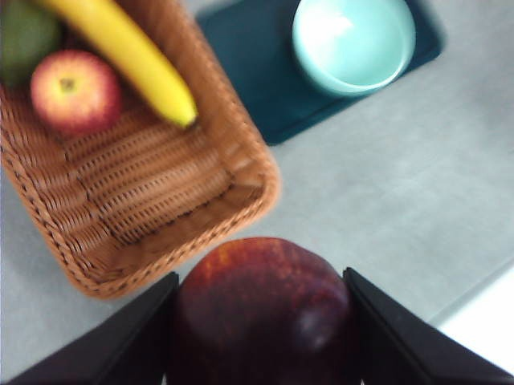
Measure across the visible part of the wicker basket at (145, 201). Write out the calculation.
Physical size ≈ 19.6 cm
Opposite edges: (24, 205), (230, 85)
Size in pixels = √((230 − 24)² + (205 − 85)²) = 238 px
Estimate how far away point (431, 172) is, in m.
0.432
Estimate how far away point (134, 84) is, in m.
0.339
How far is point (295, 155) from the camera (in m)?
0.406
